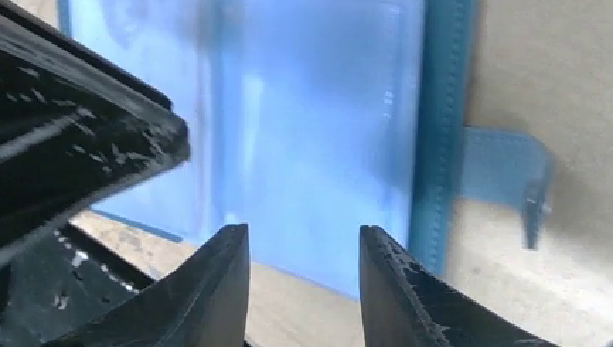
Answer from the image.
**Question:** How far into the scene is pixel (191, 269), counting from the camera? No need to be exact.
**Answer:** Pixel (191, 269) has a depth from the camera of 11 cm.

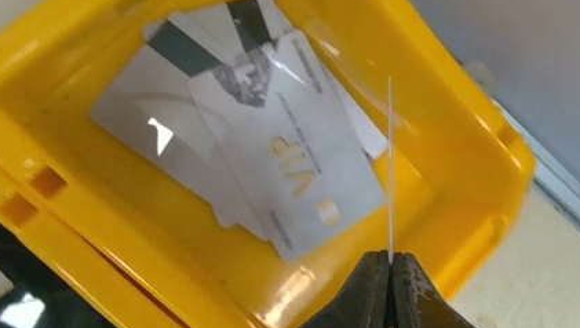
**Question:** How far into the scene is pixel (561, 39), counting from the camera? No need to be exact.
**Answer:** Pixel (561, 39) has a depth from the camera of 23 cm.

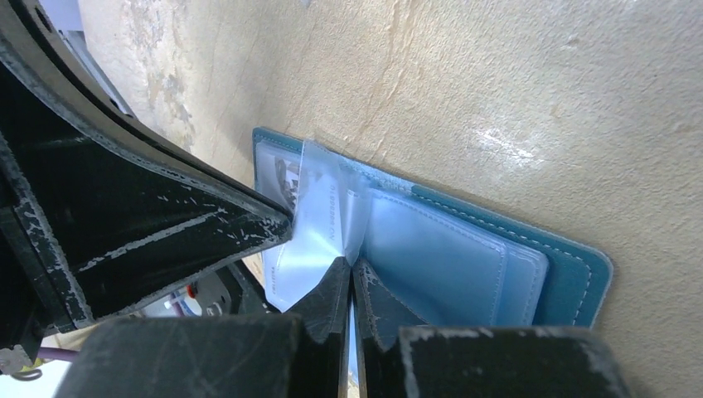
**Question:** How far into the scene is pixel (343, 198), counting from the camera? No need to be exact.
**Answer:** Pixel (343, 198) has a depth from the camera of 15 cm.

